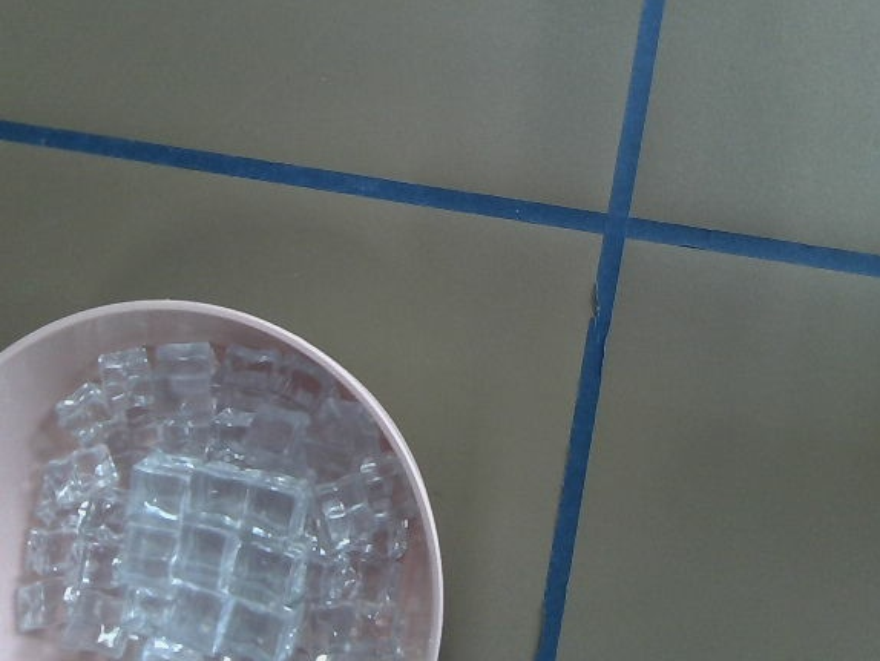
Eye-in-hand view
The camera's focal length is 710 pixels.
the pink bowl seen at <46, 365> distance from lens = 27.2 cm
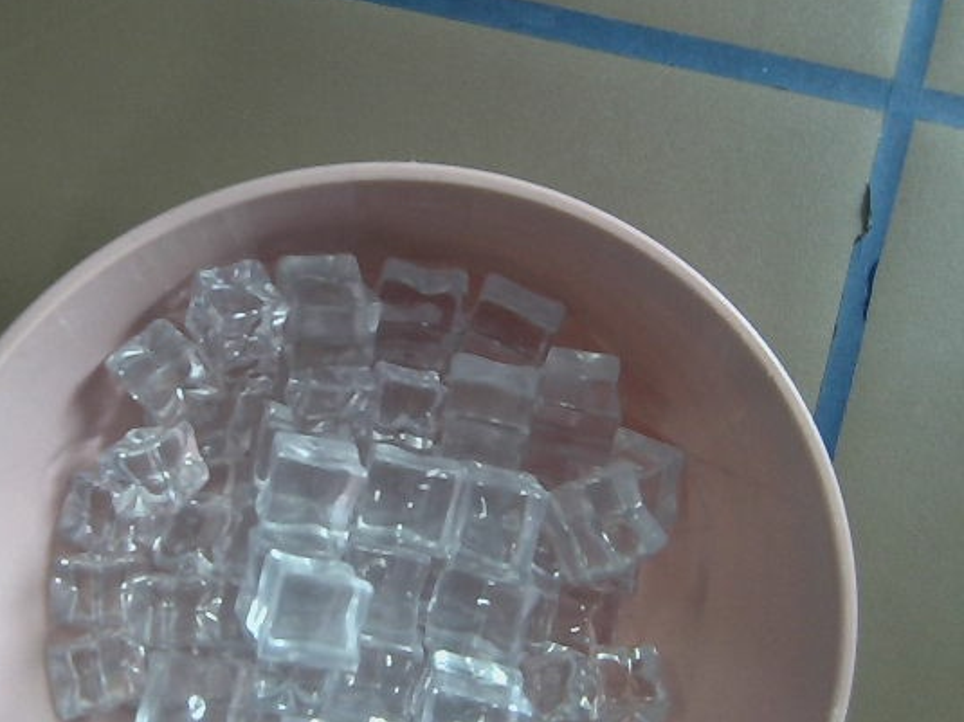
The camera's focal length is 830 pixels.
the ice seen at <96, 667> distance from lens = 21.7 cm
